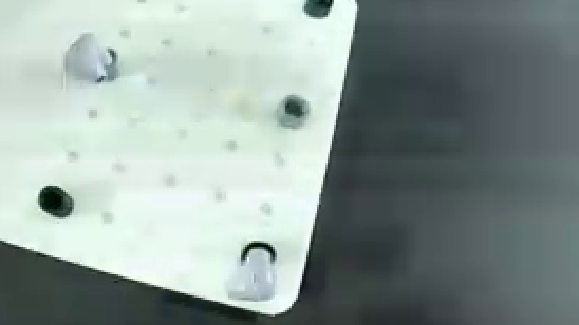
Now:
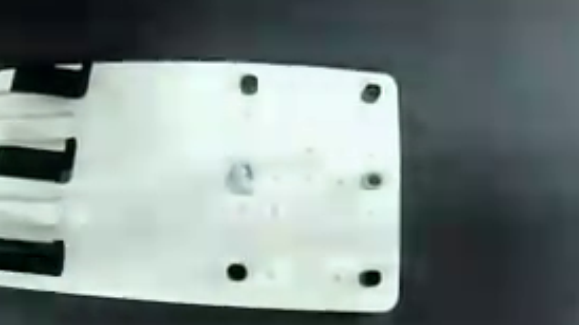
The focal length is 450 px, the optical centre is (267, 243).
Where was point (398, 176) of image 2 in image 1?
[333, 120]
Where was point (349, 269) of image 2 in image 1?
[229, 233]
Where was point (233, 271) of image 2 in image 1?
[48, 197]
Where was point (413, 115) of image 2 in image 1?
[371, 51]
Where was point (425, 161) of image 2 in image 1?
[374, 114]
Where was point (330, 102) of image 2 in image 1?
[259, 2]
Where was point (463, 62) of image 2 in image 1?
[451, 14]
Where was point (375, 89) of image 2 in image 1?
out of view
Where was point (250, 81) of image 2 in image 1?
out of view
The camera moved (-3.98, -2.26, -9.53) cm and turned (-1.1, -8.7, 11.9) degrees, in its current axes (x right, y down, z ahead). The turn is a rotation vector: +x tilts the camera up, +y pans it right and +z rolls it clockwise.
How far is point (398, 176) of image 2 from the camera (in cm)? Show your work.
Match in image 1: (333, 120)
Lens distortion: small
With the camera's turn undone = (333, 120) rotated by (1.1, 8.7, -11.9) degrees = (376, 88)
Disparity in y = 88 - 176 = -88 px
Pixels from centre = 88 - 243 = -155 px
Depth = (focal length · move down - pixels from centre · move ahead) / disparity = (450 · (-2.26) - (-155) · (-9.53)) / (-88) = (-1017 - 1477.15) / (-88) = -2494.15 / (-88) = 28.3 cm
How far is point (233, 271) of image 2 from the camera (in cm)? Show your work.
Match in image 1: (48, 197)
Lens distortion: too large to triangulate
Depth ≈ 26.1 cm
